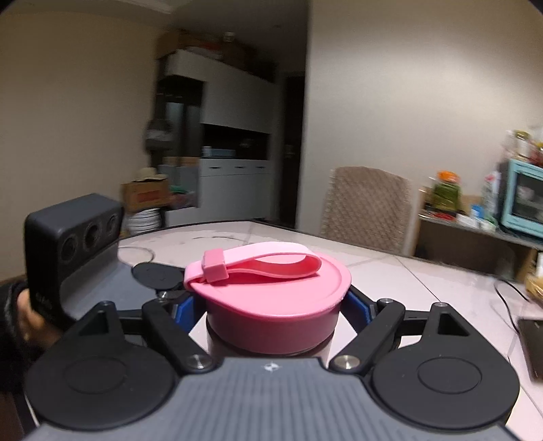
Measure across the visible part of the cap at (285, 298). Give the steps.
True size: about 6.9 cm
Endpoints: (203, 298), (343, 298)
Size in the image = 343 - 203 = 140 px
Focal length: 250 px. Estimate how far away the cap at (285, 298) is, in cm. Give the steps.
Depth = focal length * true size / size in the image = 250 * 6.9 / 140 = 12.3 cm
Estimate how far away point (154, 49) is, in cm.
181.6
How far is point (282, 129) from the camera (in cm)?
315.1
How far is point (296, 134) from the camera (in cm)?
306.2
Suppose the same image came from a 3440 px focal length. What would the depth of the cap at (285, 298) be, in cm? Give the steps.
Depth = focal length * true size / size in the image = 3440 * 6.9 / 140 = 169.5 cm
